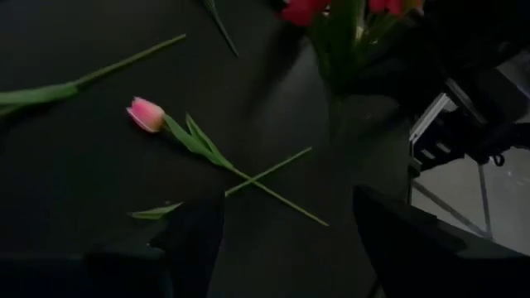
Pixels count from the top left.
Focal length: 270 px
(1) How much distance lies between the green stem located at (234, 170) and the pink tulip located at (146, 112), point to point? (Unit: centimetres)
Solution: Approx. 14.0 centimetres
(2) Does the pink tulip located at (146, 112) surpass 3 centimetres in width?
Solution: Yep
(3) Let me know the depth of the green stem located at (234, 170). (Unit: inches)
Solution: Approx. 15.3 inches
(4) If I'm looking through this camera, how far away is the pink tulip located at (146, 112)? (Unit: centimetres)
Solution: Approx. 33.9 centimetres
